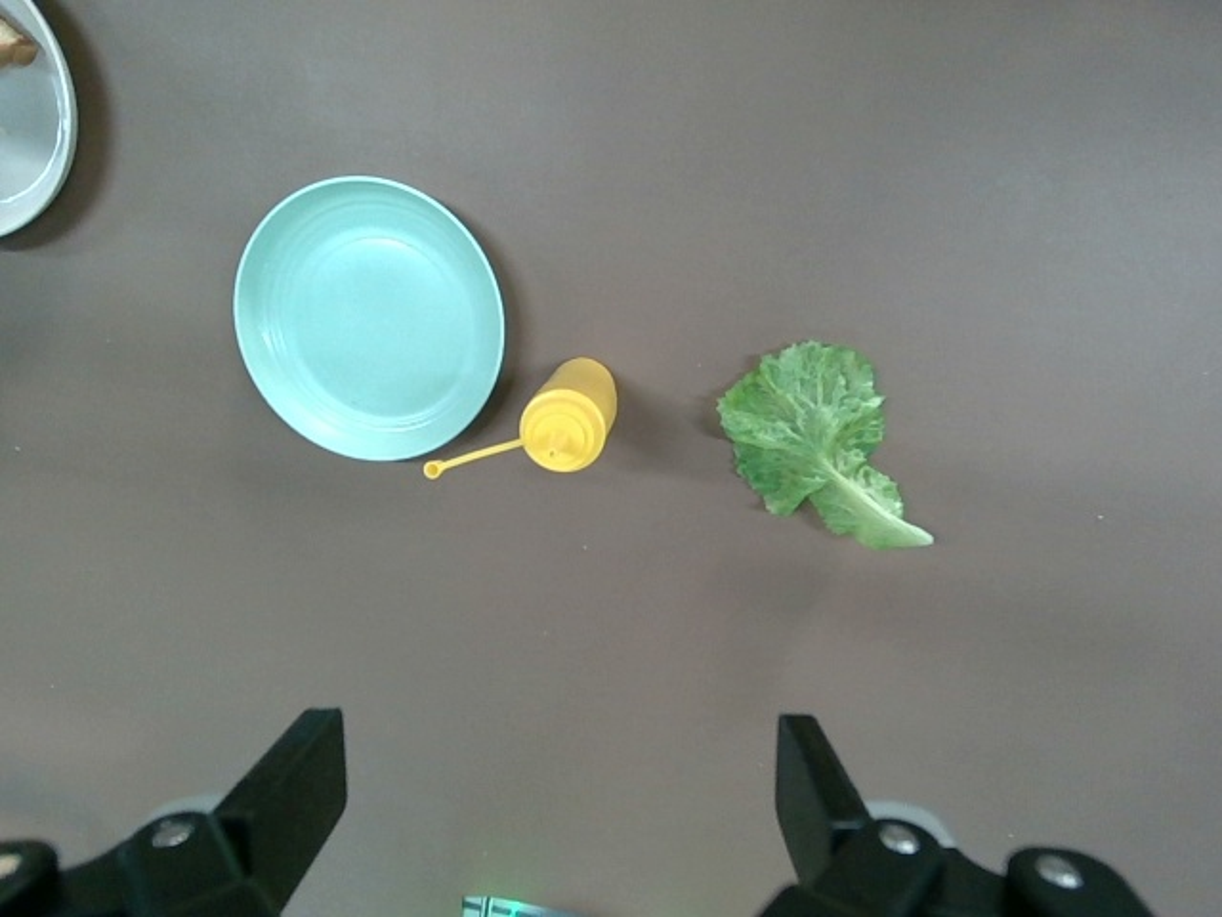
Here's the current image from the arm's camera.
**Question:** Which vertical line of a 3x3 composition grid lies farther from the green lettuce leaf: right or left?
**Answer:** left

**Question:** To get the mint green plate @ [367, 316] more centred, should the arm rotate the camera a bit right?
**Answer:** no

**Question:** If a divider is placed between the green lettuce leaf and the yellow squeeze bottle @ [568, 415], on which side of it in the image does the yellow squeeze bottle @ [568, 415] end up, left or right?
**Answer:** left

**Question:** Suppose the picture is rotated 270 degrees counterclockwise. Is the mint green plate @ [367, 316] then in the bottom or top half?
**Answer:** top

